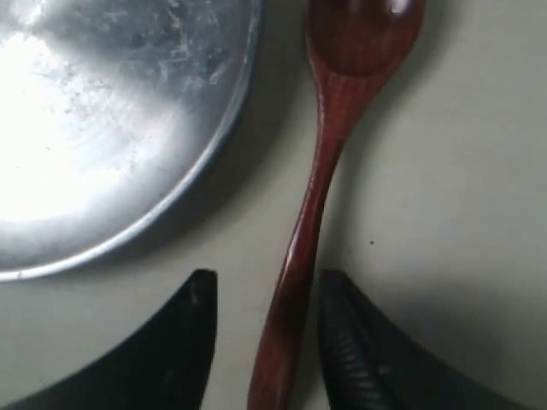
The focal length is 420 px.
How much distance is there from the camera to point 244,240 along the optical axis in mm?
157

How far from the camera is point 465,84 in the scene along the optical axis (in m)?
0.152

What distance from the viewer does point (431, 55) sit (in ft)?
0.507

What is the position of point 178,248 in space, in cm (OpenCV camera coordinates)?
(-3.6, 2.3, 16.0)

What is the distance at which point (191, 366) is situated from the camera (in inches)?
3.37

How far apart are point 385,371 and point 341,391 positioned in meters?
0.027

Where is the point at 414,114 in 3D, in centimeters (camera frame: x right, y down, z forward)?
(5.2, -2.6, 15.4)

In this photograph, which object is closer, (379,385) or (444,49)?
(379,385)

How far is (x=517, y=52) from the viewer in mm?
151

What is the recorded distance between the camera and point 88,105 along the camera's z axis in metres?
0.166

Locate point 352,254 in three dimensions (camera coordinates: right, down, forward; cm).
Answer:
(2.9, 2.4, 15.2)

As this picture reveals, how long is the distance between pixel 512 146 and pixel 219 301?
119mm

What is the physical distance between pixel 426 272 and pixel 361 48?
8.1 centimetres

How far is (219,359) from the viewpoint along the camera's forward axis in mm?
155

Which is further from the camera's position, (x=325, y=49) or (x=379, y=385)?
(x=325, y=49)

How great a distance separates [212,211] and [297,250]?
0.125ft

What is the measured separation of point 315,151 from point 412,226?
44 millimetres

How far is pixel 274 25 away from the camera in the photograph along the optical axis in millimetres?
162

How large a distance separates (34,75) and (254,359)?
0.140m

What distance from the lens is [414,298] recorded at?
5.83 inches

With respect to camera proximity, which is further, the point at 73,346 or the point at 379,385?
the point at 73,346
